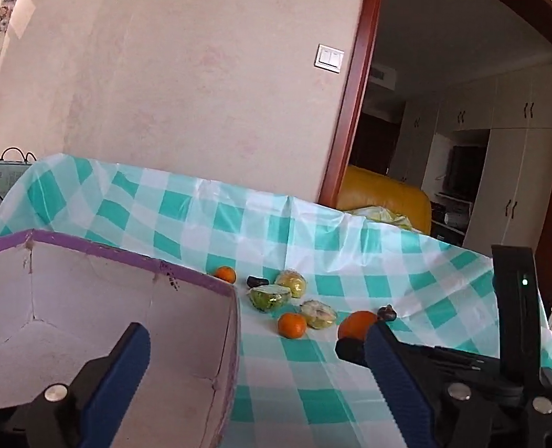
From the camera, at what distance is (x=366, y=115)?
485.9 cm

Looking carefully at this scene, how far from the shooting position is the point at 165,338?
0.314m

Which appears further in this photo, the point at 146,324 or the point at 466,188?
the point at 466,188

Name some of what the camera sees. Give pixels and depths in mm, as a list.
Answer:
- purple box [29,354]: 250 mm

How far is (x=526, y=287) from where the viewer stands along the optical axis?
0.482 feet

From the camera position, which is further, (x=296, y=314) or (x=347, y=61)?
(x=347, y=61)

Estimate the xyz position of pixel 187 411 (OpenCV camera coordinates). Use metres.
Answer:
(-0.083, 0.178, 0.263)

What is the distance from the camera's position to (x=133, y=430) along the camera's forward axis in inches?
8.59

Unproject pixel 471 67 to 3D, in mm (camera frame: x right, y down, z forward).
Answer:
(1978, -1587, 2545)

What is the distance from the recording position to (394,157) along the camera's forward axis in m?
4.312

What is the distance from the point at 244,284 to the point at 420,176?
3460mm

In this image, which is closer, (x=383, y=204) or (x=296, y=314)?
(x=296, y=314)

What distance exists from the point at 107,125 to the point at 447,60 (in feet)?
10.762

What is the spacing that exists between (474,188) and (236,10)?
9.303 ft

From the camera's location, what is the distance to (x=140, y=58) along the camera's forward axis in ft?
3.107

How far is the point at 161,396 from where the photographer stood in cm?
27.1

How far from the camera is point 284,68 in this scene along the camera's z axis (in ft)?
3.284

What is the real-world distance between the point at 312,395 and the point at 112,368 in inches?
12.25
